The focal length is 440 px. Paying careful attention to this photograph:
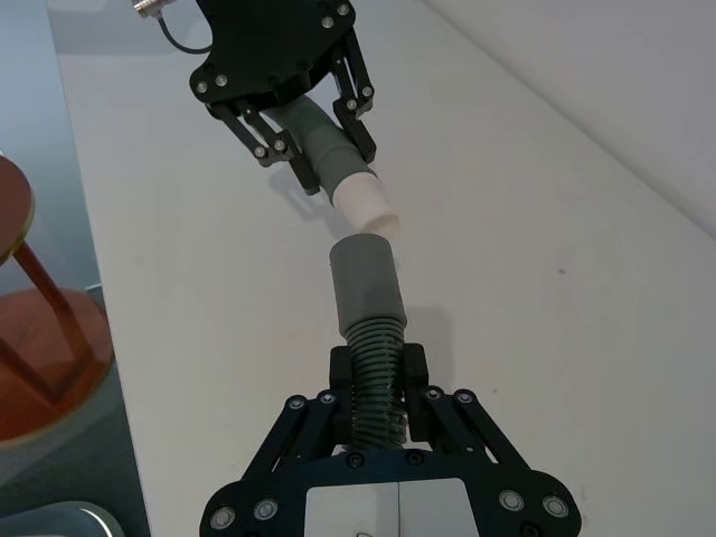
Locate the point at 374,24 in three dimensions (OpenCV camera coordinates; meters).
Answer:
(0.017, -0.300, 0.535)

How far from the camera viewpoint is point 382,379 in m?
0.159

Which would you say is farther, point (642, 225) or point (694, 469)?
point (642, 225)

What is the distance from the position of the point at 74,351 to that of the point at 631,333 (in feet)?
3.450

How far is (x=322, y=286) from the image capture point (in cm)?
34.5

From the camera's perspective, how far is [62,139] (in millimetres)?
1313

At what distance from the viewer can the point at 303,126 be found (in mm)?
217

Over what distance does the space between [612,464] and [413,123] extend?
339 mm

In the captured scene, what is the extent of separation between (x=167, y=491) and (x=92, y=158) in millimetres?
312

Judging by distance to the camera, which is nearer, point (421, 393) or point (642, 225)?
point (421, 393)

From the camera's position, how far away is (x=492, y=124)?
0.450 metres

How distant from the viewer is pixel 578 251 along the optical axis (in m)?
0.372

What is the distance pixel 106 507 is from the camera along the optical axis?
2.815 feet

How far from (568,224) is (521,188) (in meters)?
0.053

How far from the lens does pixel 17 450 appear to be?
90.4cm

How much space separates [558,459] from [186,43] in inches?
21.81

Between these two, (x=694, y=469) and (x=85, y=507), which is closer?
(x=694, y=469)

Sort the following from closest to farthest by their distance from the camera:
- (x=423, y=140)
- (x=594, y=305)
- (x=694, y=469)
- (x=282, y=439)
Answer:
1. (x=282, y=439)
2. (x=694, y=469)
3. (x=594, y=305)
4. (x=423, y=140)

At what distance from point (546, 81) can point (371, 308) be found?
439 mm

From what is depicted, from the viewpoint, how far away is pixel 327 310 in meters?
0.334

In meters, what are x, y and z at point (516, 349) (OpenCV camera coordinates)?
(0.115, 0.060, 0.325)

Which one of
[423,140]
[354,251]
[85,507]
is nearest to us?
[354,251]

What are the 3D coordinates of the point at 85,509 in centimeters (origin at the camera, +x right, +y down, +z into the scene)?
(-50.5, 44.4, 80.1)
